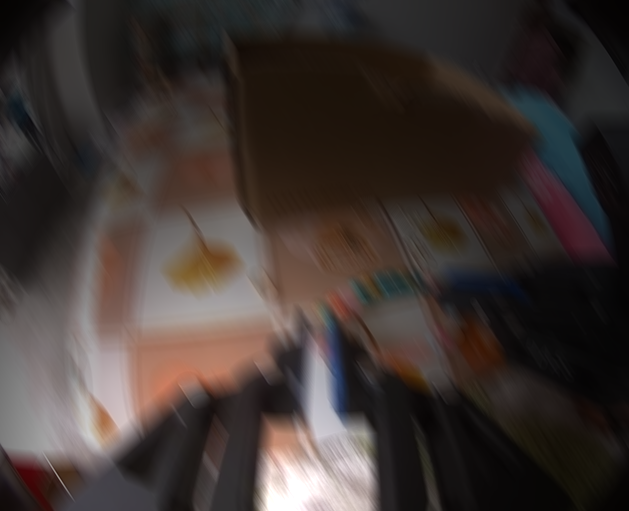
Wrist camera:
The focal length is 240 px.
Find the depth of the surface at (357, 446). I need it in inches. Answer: Around 4.1 inches
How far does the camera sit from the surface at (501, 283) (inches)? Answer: Around 4.4 inches
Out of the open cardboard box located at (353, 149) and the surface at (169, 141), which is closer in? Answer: The open cardboard box located at (353, 149)
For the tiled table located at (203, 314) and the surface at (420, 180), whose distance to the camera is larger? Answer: The surface at (420, 180)
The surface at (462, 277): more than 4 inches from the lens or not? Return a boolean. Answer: True
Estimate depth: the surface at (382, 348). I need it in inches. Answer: Around 5.2 inches
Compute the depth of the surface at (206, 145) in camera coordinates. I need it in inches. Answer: Around 8.4 inches
